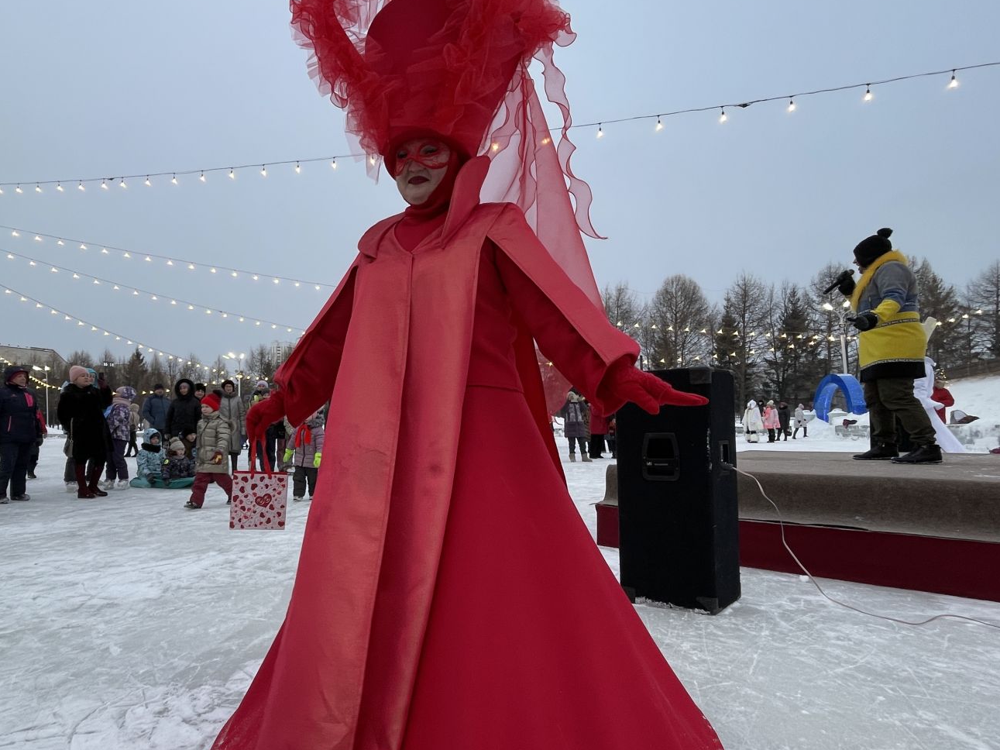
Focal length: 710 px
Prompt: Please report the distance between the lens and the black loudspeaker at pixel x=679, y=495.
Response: roughly 367 cm

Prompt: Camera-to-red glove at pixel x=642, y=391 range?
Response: roughly 181 cm

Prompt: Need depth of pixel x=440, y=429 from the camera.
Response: roughly 181 cm

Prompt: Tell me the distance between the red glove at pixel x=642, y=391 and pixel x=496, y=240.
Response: roughly 55 cm

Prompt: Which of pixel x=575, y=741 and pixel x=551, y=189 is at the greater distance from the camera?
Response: pixel x=551, y=189

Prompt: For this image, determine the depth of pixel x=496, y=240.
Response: roughly 192 cm

